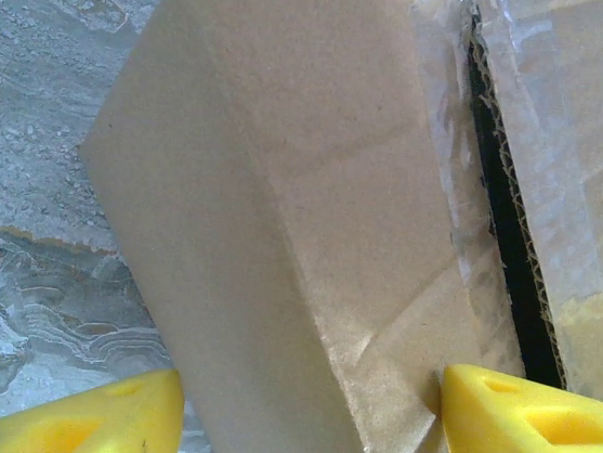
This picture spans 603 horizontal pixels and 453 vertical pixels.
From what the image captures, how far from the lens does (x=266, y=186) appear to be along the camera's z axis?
72mm

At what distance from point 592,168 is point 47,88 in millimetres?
212

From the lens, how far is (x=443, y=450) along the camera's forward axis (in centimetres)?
9.1

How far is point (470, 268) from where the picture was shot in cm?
10.1

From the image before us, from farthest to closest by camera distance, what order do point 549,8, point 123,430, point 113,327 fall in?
point 113,327
point 549,8
point 123,430

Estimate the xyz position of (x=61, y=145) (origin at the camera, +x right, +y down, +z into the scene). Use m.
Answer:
(-0.108, -0.036, 0.190)

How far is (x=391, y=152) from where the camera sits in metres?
0.086

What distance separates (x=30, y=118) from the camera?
0.184 metres

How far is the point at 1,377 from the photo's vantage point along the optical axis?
17.6cm

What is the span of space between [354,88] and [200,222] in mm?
45

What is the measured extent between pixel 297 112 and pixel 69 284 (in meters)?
0.163

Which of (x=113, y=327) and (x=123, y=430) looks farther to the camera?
(x=113, y=327)

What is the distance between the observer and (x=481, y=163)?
107 millimetres

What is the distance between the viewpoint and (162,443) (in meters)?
0.082

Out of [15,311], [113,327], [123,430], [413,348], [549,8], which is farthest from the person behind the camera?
[113,327]

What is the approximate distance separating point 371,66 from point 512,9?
0.050 meters

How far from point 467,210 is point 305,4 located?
0.059m

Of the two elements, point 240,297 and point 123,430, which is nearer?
point 123,430

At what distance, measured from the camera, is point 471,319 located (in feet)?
0.329

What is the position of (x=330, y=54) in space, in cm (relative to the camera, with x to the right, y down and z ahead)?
(0.5, -3.1, 7.8)

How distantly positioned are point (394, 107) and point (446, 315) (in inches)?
1.85

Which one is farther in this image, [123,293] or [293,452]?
[123,293]

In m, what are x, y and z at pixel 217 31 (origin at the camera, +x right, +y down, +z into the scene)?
(-0.013, -0.031, 0.067)
